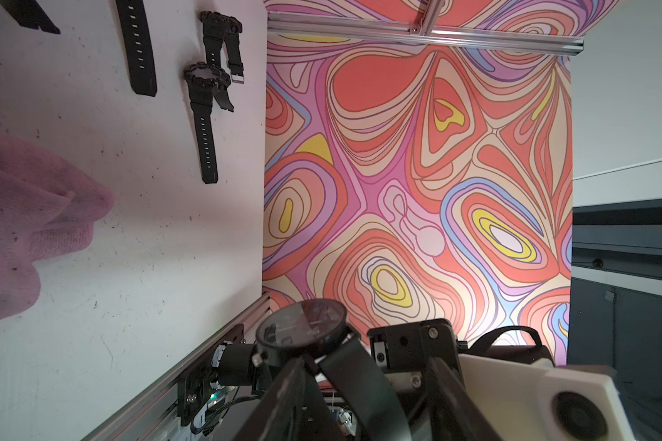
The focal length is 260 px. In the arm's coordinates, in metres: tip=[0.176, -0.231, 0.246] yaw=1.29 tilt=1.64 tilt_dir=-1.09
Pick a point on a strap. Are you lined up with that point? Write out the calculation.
Strap: pixel (360, 393)
Where the gripper would land if lowered straight down: (363, 373)
Error right in the image ≈ 0.000 m
Error up in the image ≈ 0.006 m (measured in the arm's xy plane; from this camera angle, the point appears below the landing spot)
Image right, in the arm's axes = (cos(yaw), sin(yaw)) = (cos(1.29), sin(1.29)) = (0.277, 0.961)
Image up, in the arm's axes = (-sin(yaw), cos(yaw)) = (-0.961, 0.277)
Move = error right · image right + error up · image up = 0.000 · (0.277, 0.961) + 0.006 · (-0.961, 0.277) = (-0.006, 0.002) m
Target = tip + move = (0.176, -0.231) + (-0.006, 0.002) = (0.170, -0.229) m
Distance to move = √((-0.006)² + 0.002²) = 0.006 m
Lined up (within 0.02 m)? 0.006 < 0.02, so yes
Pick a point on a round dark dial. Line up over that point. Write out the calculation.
Round dark dial: pixel (303, 329)
Where the gripper would land if lowered straight down: (363, 373)
Error right in the image ≈ -0.008 m
Error up in the image ≈ -0.014 m (measured in the arm's xy plane; from this camera angle, the point appears above the landing spot)
Image right, in the arm's axes = (cos(yaw), sin(yaw)) = (cos(1.29), sin(1.29)) = (0.277, 0.961)
Image up, in the arm's axes = (-sin(yaw), cos(yaw)) = (-0.961, 0.277)
Move = error right · image right + error up · image up = -0.008 · (0.277, 0.961) + (-0.014) · (-0.961, 0.277) = (0.011, -0.012) m
Target = tip + move = (0.176, -0.231) + (0.011, -0.012) = (0.187, -0.243) m
Distance to move = √(0.011² + (-0.012)²) = 0.016 m
Lined up to begin with (within 0.02 m)? 0.016 < 0.02, so yes
